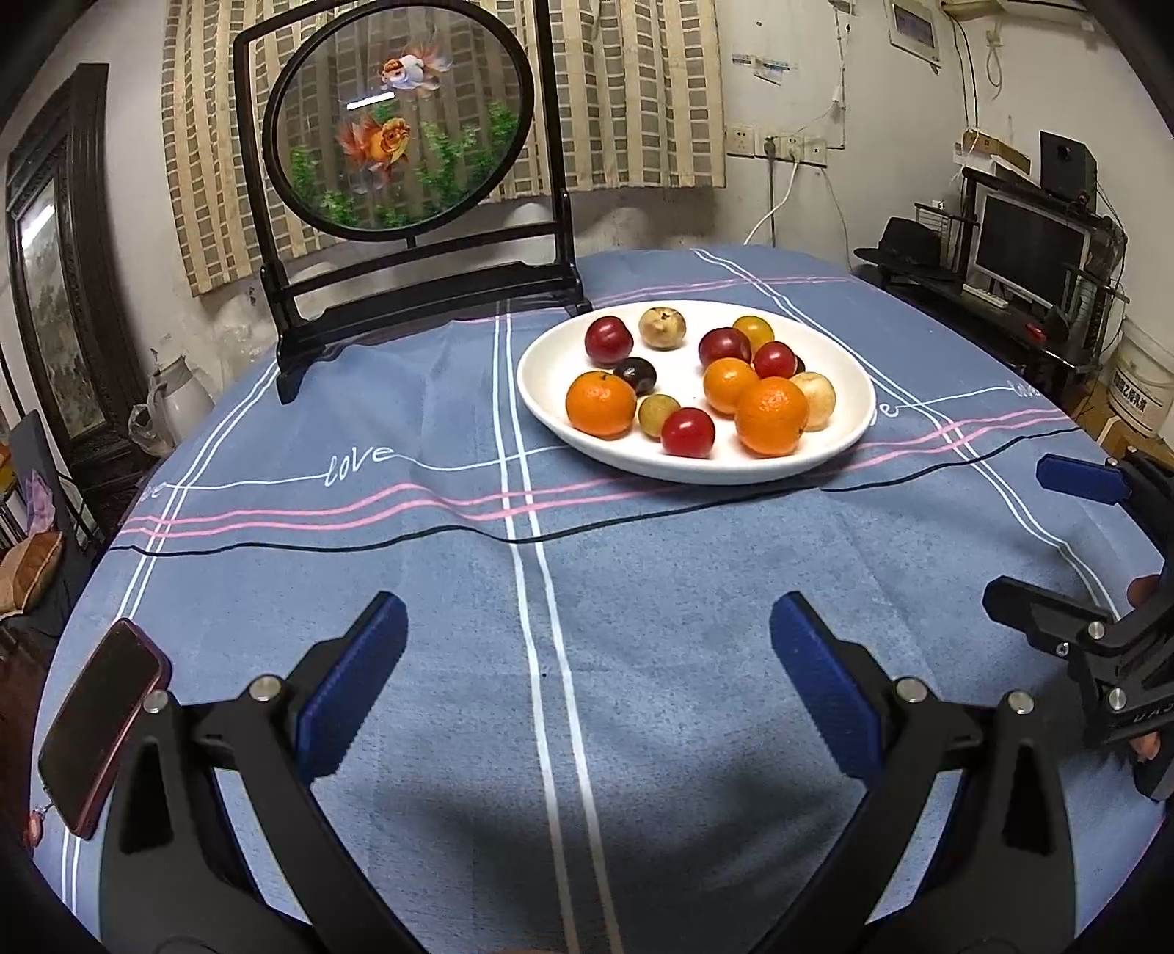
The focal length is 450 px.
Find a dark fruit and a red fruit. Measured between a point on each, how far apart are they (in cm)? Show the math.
Dark fruit: pixel (723, 343), depth ≈ 31.4 cm
Red fruit: pixel (609, 343), depth ≈ 34.4 cm
Gap in the image plane ≈ 8.3 cm
Depth gap = 34.4 - 31.4 = 3.0 cm
Straight-line distance = sqrt(gap in the image plane^2 + depth gap^2) = sqrt(8.3^2 + 3.0^2) = 8.8 cm
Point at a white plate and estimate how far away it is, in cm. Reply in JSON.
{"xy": [556, 359], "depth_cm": 35.0}
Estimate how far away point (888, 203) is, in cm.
104.4
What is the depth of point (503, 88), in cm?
34.5
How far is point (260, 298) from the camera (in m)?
0.961
